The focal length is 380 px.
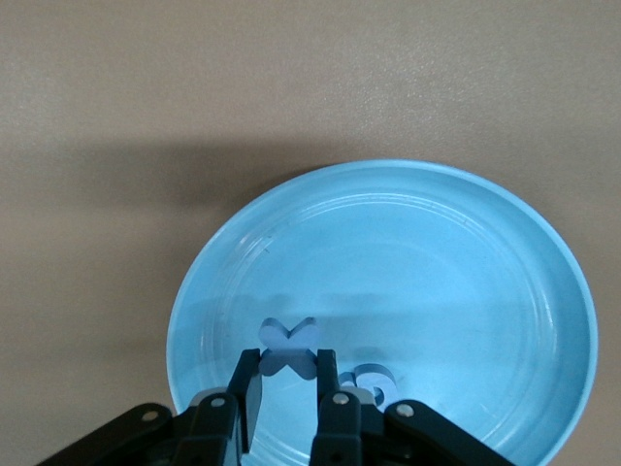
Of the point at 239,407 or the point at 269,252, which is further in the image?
the point at 269,252

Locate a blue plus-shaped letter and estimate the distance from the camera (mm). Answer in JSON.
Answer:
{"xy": [289, 355], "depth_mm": 149}

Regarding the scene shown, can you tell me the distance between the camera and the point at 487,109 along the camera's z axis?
16.6 centimetres

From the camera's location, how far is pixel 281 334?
15.0cm

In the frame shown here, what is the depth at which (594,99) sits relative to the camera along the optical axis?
0.16 meters

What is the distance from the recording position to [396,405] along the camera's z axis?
11.1cm

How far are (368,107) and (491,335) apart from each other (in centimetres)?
12.8

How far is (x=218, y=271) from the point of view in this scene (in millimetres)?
170

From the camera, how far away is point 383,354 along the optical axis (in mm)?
194

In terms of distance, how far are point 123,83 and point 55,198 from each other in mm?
66

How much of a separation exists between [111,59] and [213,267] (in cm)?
10.2

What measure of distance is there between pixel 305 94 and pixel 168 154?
69mm

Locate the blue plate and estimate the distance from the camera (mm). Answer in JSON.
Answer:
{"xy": [466, 243], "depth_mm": 175}

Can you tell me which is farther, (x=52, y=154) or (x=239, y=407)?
(x=52, y=154)

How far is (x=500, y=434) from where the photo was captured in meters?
0.20

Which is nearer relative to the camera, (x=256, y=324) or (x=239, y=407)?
(x=239, y=407)

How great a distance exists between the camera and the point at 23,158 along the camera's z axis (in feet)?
0.58

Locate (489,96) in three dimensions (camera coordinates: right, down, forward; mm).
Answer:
(78, -61, 165)

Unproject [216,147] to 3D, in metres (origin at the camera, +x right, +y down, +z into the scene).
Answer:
(-0.044, -0.040, 0.173)
